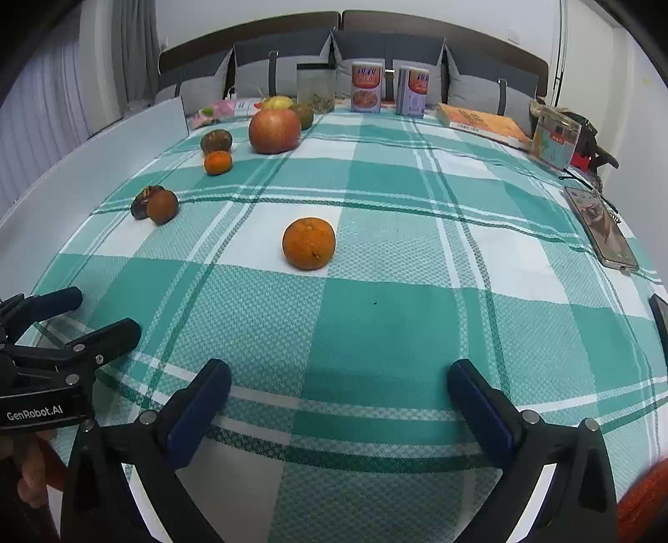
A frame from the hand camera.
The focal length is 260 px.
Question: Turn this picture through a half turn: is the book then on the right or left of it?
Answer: Left

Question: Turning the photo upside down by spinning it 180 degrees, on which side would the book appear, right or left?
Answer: Left

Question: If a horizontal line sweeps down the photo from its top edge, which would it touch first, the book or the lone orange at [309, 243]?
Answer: The book

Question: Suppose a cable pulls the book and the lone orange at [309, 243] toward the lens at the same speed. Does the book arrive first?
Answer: No

